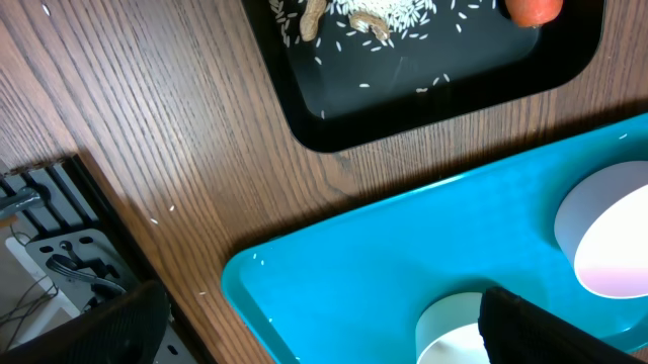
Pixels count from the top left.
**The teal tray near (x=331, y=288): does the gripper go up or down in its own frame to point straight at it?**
down

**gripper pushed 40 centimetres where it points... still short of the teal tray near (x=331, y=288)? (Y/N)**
N

